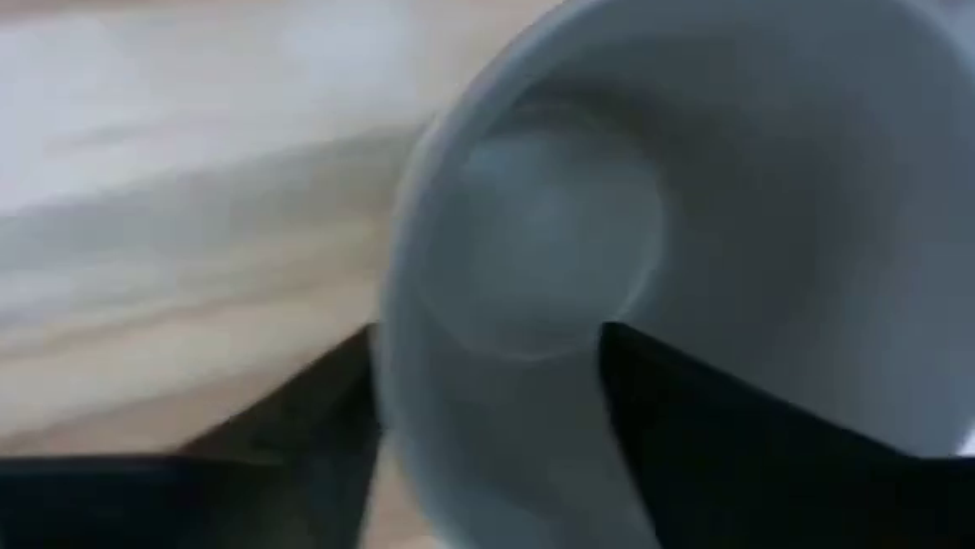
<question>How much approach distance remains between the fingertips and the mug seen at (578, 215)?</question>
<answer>Roughly 3.4cm.</answer>
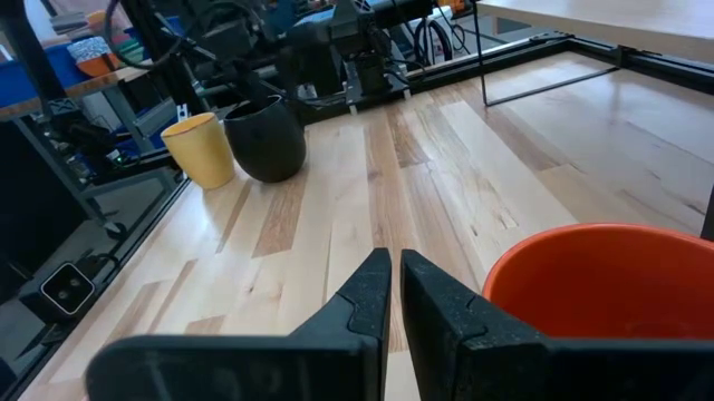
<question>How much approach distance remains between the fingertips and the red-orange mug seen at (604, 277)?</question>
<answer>Roughly 2.2cm.</answer>
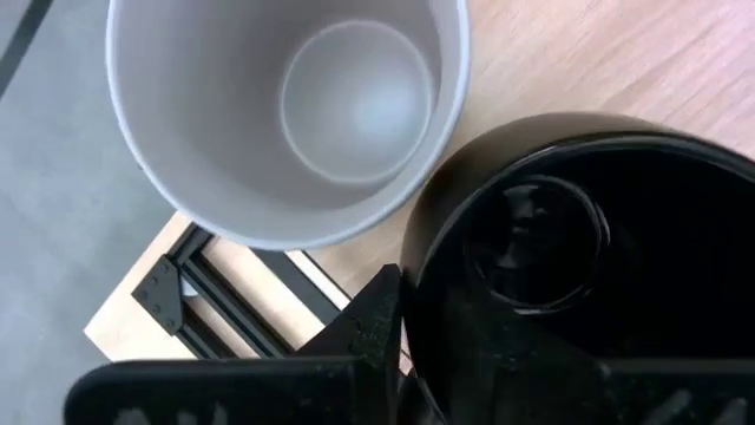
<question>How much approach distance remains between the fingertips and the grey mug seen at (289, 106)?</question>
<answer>Roughly 10.3cm.</answer>
